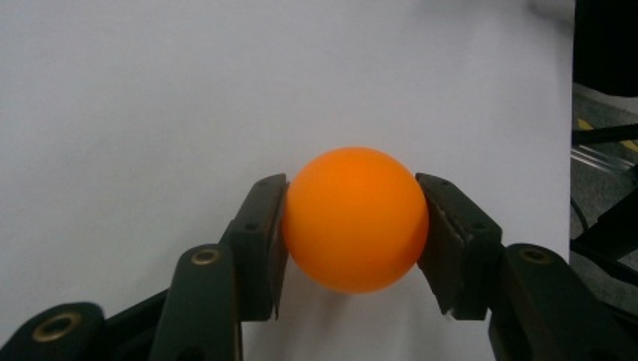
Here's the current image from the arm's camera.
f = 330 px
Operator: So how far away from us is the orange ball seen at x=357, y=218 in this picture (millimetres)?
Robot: 66
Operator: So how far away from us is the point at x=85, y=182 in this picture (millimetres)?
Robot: 125
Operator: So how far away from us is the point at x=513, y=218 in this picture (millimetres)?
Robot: 149
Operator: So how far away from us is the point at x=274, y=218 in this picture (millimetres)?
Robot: 76
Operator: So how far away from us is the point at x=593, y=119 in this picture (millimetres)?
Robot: 1205
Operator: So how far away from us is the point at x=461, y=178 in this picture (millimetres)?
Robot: 156
